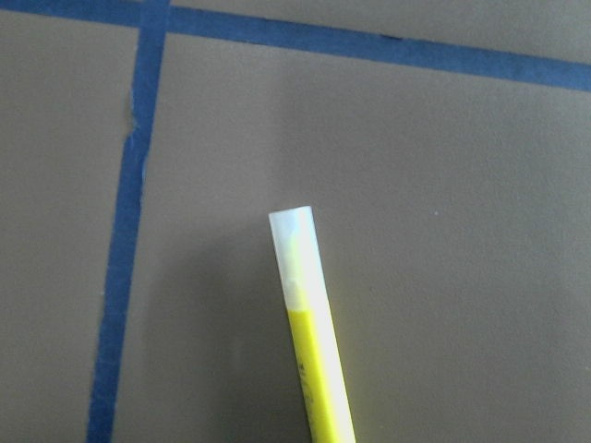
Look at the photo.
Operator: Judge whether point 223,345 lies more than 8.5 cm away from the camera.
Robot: Yes.
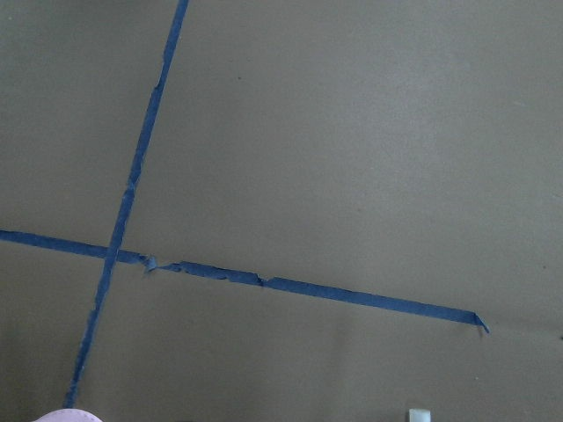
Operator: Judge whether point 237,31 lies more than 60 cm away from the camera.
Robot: No.
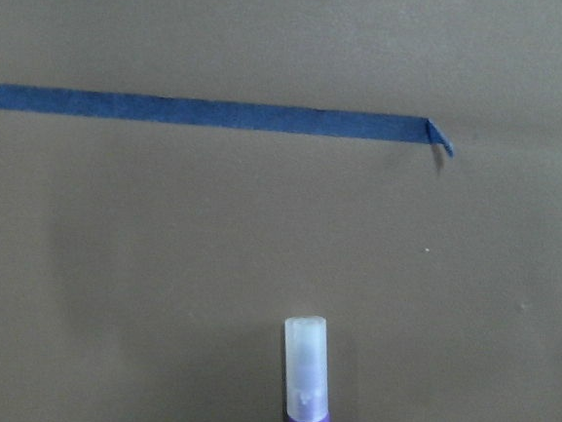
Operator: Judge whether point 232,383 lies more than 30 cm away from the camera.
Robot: No.
